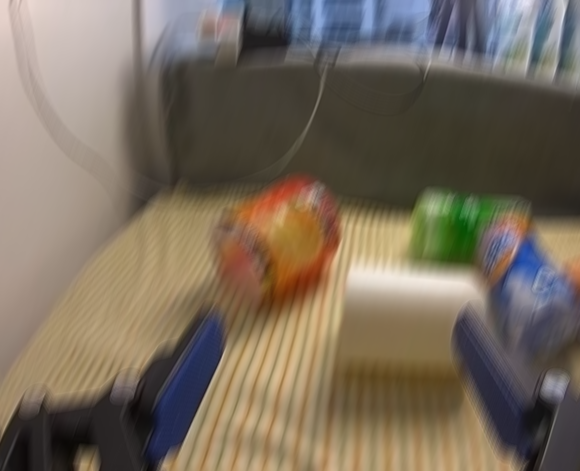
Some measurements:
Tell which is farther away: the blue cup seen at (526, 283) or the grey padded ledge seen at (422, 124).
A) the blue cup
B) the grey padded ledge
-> B
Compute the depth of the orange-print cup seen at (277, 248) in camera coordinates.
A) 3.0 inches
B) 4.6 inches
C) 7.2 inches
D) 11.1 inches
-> D
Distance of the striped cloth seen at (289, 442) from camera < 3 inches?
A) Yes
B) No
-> B
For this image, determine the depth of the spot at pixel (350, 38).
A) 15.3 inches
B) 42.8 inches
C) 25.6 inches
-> B
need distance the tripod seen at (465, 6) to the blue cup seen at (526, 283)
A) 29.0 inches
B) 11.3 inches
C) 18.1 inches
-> C
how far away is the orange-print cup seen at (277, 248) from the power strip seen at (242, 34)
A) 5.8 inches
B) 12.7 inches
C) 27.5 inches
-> B
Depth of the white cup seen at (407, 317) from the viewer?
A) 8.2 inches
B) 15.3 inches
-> A
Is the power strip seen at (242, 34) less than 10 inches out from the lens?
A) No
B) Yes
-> A
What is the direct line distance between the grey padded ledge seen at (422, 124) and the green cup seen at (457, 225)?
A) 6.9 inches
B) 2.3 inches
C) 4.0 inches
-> A
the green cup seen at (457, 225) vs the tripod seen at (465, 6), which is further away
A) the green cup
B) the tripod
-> B
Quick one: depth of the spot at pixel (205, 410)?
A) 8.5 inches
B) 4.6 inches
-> A
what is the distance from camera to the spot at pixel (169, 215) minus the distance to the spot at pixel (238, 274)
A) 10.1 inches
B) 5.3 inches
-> B
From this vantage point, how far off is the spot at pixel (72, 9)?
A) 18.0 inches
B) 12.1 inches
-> B
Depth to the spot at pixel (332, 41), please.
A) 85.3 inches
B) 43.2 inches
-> B
